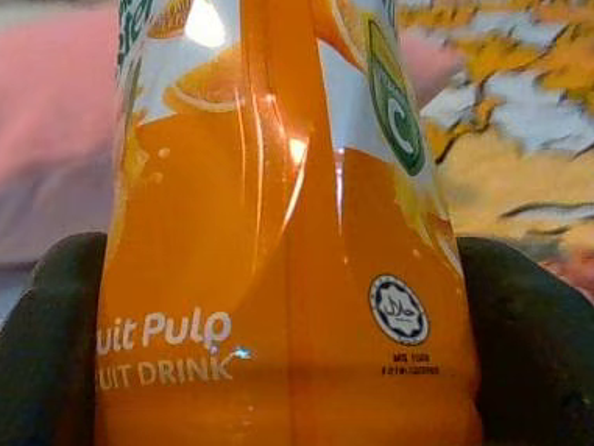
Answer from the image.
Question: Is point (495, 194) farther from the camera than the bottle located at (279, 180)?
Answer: Yes.

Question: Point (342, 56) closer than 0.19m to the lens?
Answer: Yes.

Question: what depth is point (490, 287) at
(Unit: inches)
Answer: 3

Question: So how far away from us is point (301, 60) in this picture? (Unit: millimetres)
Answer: 76

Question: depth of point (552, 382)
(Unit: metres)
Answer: 0.07

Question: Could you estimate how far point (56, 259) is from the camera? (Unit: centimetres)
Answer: 8

